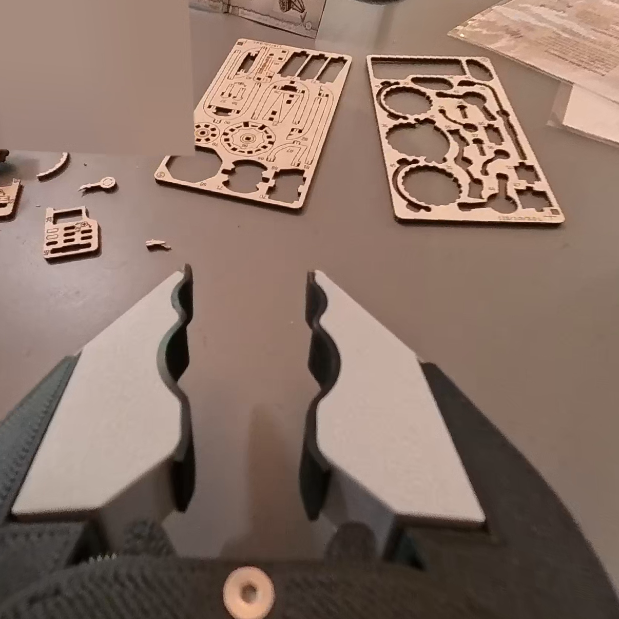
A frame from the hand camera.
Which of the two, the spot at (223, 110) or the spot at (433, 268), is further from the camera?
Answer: the spot at (223, 110)
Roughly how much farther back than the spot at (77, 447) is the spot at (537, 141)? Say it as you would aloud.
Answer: nine inches
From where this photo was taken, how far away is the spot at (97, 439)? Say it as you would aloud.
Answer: three inches
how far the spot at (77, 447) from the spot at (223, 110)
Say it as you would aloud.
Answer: ten inches
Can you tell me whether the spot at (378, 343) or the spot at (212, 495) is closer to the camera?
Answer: the spot at (378, 343)
